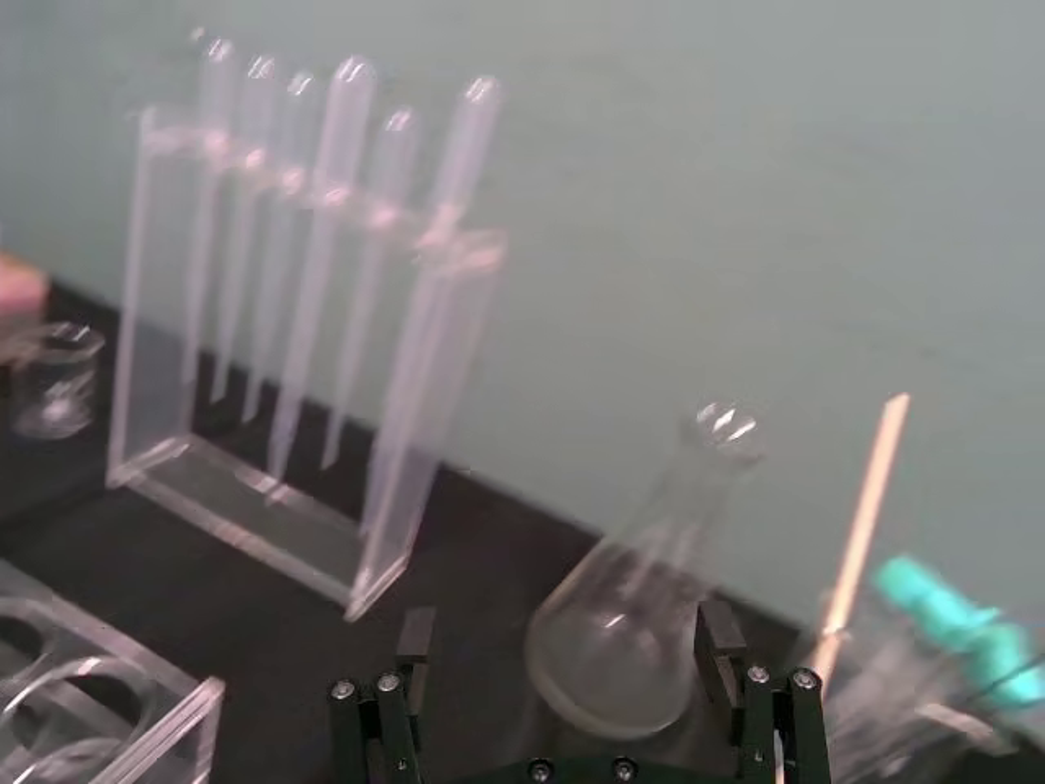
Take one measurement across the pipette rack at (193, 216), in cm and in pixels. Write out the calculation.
Physical size ≈ 16.7 cm
Opposite edges: (123, 309), (473, 353)
Size in the image = √((473 − 123)² + (353 − 309)²) = 353 px
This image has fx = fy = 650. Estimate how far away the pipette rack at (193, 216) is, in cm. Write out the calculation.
Distance = focal length × physical size ÷ size in the image = 650 × 16.7 ÷ 353 = 30.8 cm
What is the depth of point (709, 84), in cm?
56.2
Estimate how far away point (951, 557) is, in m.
0.620
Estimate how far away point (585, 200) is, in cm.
62.6
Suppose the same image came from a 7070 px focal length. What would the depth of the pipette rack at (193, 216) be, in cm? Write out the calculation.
Distance = focal length × physical size ÷ size in the image = 7070 × 16.7 ÷ 353 = 334.5 cm
